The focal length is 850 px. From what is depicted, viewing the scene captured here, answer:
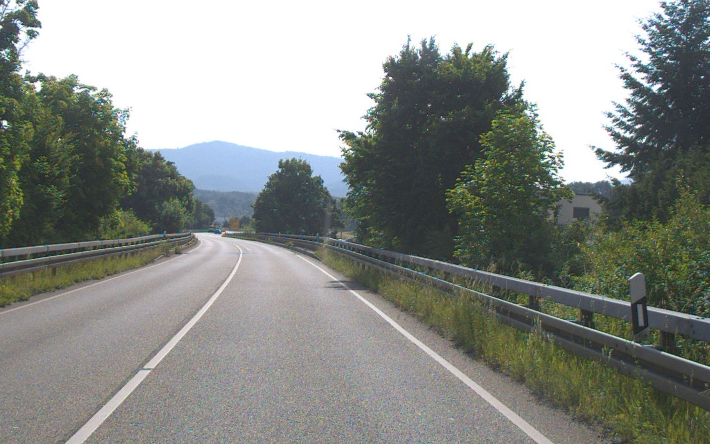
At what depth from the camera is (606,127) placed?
42.7 meters

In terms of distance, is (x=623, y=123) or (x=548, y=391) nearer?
(x=548, y=391)

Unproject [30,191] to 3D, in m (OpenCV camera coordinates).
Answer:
(-9.99, -0.88, 25.67)

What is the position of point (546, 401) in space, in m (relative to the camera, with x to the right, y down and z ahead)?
(1.79, 1.60, 8.04)

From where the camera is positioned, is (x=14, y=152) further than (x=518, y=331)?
Yes

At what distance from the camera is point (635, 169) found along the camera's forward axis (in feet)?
147

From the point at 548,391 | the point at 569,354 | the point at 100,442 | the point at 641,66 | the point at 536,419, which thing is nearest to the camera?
the point at 100,442

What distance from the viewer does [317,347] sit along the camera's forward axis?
11.3m

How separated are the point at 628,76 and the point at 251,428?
1684 inches

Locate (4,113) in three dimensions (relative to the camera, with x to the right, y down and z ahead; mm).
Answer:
(-9231, -2717, 21972)

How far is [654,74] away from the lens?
4356 cm

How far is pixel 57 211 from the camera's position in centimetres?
2894

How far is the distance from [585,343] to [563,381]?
50cm

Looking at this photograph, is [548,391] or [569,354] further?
[569,354]

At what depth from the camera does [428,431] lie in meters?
6.68

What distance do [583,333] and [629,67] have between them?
3876 centimetres

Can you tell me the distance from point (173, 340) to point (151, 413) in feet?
15.5

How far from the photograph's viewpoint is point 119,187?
35.2 m

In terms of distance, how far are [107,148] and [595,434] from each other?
31.0 m

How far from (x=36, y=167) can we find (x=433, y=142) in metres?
12.7

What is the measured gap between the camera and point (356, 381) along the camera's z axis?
28.7 feet

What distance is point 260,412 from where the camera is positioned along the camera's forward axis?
7219 millimetres

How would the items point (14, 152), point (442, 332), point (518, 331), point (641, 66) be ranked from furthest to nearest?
point (641, 66), point (14, 152), point (442, 332), point (518, 331)
